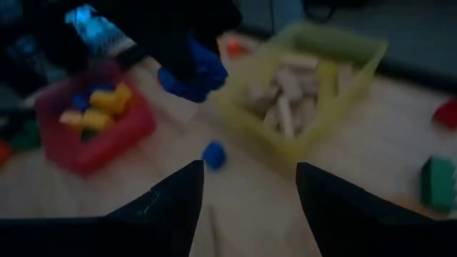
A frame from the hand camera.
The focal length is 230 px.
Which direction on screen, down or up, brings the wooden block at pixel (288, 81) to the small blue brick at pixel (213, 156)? Down.
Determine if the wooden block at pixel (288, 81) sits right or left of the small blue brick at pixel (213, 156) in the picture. Right.
